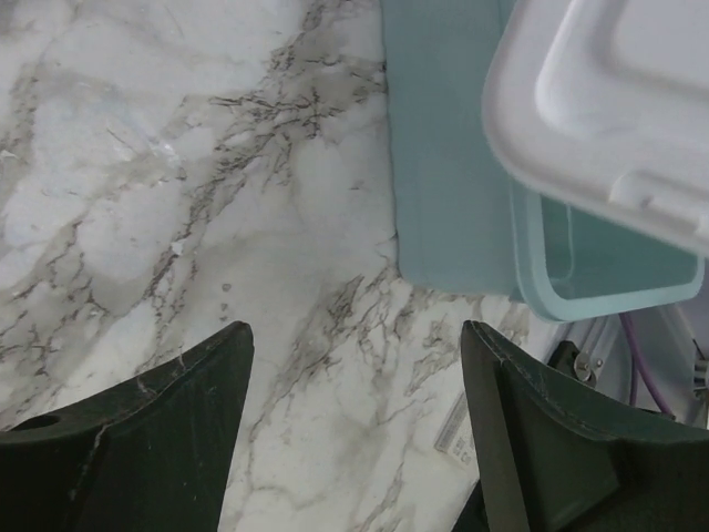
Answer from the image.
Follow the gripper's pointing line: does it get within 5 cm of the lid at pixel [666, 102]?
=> No
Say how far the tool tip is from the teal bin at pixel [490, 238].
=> Something like 14.9 cm.
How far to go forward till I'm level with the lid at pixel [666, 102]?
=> Looks like 4.9 cm.
